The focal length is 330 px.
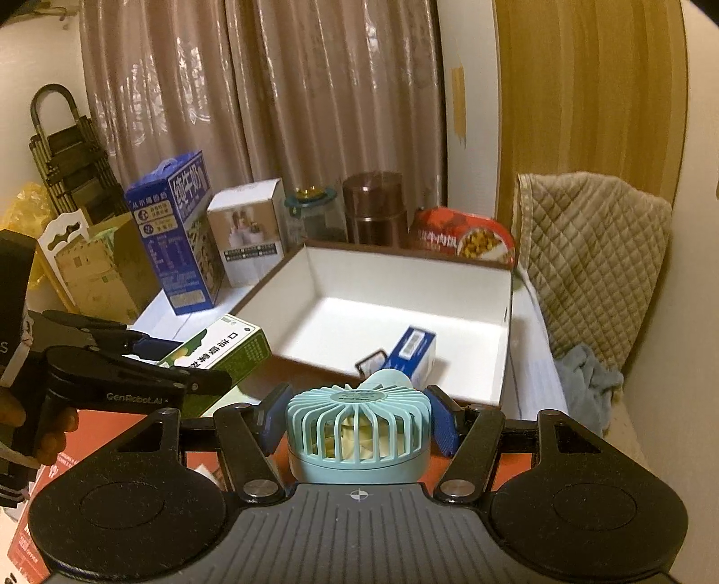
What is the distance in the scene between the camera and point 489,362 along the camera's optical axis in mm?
449

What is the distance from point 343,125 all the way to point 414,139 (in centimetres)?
31.9

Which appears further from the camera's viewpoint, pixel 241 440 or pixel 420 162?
pixel 420 162

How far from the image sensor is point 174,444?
2.60 inches

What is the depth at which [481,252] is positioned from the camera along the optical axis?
55.1 cm

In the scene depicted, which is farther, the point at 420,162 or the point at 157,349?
the point at 420,162

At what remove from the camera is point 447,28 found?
80.1 cm

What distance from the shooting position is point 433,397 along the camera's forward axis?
120mm

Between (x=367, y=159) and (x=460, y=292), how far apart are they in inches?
42.69

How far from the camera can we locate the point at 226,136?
4.420 feet

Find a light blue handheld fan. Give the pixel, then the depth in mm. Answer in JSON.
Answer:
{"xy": [360, 427], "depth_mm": 110}

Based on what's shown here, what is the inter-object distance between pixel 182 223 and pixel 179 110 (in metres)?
1.258

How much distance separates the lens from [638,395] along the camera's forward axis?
0.684 m

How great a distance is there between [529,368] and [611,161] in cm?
49.4

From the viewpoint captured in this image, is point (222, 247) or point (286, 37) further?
point (286, 37)

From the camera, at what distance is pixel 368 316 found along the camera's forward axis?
22.05 inches

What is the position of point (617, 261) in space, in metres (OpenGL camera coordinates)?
(0.568, 0.109, -0.572)

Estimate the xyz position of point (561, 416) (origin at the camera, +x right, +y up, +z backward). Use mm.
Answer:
(57, -29, -78)
